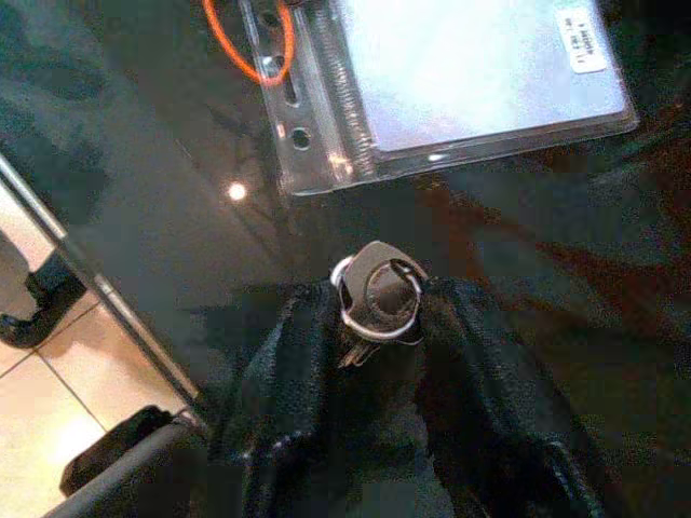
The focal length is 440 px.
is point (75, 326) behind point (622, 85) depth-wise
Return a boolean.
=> true
